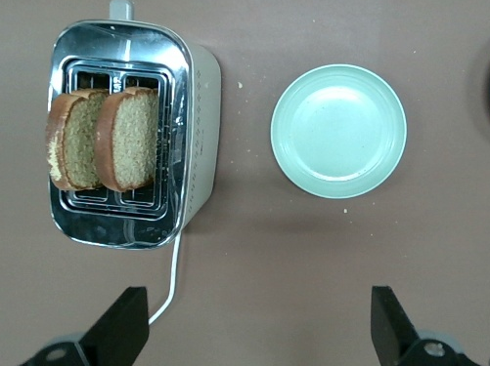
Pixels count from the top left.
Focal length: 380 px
(1) From the wrist camera's view, which side of the toaster faces toward the gripper: right or left?
Solution: right
(2) Where would you grab the toaster, its right or left side, to pull it in toward the middle of the image?
Solution: right
